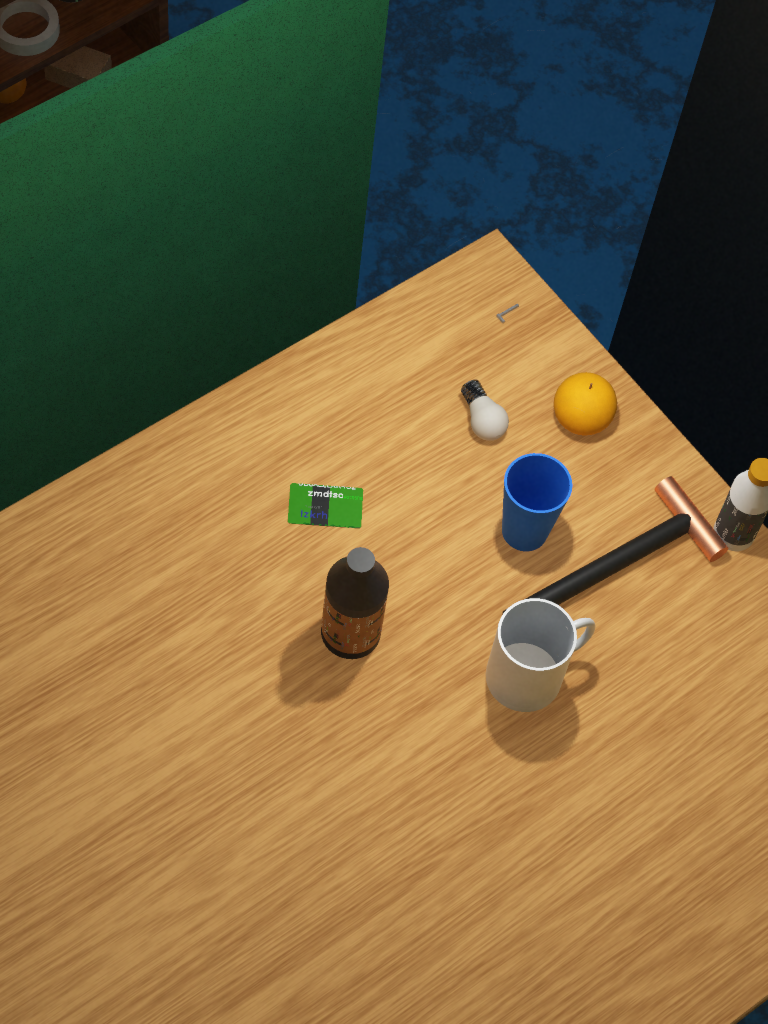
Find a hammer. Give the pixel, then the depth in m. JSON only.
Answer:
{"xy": [643, 545], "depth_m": 2.411}

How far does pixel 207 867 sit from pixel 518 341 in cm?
77.1

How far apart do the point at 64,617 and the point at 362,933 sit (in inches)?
19.34

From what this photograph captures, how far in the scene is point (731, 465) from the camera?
10.230ft

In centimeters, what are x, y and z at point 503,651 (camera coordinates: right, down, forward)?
(12.8, 15.0, 223.7)

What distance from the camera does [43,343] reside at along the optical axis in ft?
8.89

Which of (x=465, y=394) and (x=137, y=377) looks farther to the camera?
(x=137, y=377)

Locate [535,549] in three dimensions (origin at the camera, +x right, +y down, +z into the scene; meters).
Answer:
(0.177, 0.044, 2.426)

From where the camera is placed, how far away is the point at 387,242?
3.37m

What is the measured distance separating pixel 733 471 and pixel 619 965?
1.11 meters

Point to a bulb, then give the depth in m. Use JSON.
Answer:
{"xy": [484, 412], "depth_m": 2.460}

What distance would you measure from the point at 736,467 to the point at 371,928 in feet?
3.86

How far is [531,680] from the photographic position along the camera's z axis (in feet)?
7.39

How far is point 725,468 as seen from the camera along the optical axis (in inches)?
123.53

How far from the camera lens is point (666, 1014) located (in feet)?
7.13

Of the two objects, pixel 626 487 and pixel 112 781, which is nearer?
pixel 112 781

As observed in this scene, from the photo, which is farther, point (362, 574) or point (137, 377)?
point (137, 377)

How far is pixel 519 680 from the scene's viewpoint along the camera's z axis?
2259 millimetres

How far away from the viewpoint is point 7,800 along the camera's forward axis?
2232 mm
